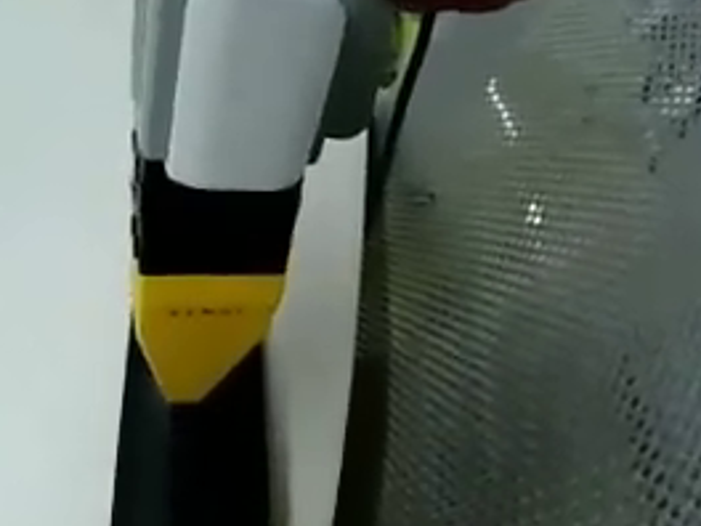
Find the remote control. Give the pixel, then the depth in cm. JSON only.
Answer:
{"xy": [195, 514], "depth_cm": 11.3}

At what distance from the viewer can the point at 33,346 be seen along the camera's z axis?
152mm

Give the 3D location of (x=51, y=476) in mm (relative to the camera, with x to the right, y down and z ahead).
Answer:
(-76, 57, 125)

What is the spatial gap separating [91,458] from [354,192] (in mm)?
146

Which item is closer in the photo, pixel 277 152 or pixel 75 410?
pixel 277 152

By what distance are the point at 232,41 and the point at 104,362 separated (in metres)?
0.123

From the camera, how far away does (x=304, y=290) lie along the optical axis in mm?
189

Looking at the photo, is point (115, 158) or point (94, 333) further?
point (115, 158)

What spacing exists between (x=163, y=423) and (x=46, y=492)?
39 millimetres

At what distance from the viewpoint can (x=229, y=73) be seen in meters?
0.064

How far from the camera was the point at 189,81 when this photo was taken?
0.064 m

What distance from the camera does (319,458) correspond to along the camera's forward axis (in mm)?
146

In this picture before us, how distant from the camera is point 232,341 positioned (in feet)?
0.345

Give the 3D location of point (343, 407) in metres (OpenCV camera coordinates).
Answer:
(-0.001, 0.041, 0.159)

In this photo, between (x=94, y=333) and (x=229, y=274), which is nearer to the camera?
(x=229, y=274)

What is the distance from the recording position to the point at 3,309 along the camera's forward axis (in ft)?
0.521

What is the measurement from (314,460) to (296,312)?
5.3 cm

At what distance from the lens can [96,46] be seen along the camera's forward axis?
30.2 centimetres
